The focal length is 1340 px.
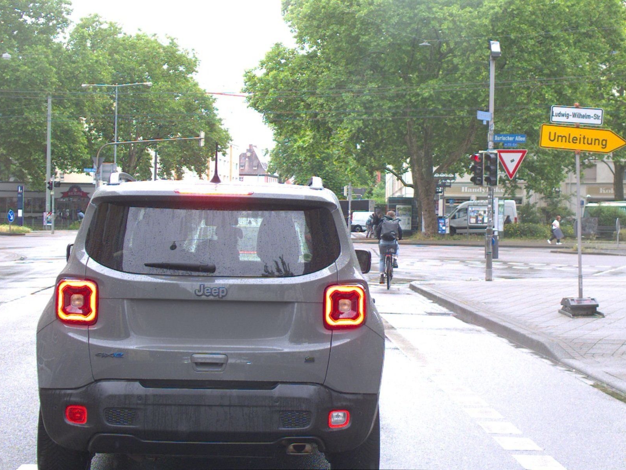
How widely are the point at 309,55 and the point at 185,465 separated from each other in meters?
72.8

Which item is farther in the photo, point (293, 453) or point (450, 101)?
point (450, 101)

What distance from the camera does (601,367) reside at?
13850mm

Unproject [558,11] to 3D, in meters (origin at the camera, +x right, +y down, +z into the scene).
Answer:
(13.67, -12.37, 74.68)

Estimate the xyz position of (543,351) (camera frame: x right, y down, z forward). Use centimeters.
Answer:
(271, 136, 1577)

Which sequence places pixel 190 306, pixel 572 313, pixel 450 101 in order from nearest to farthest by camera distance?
pixel 190 306 < pixel 572 313 < pixel 450 101

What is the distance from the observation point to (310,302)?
21.1 feet

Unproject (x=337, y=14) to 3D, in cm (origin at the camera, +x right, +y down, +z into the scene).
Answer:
(139, -1219, 7455)

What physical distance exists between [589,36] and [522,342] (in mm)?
61414

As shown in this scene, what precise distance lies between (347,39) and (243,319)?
69.4 m

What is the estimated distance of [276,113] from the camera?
253 ft

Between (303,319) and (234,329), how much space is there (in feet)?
1.35

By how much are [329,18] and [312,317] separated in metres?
69.5

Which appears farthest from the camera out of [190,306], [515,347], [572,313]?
[572,313]

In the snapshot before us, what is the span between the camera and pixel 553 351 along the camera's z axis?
15.3 m

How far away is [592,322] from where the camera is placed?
715 inches

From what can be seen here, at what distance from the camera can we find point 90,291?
6.54 m

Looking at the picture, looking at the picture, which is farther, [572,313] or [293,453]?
[572,313]

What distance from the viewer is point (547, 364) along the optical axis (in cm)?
1423

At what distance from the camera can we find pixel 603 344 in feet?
49.7

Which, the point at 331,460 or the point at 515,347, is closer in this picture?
the point at 331,460

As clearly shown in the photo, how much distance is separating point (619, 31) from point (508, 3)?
27.6ft

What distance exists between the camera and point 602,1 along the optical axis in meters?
74.6
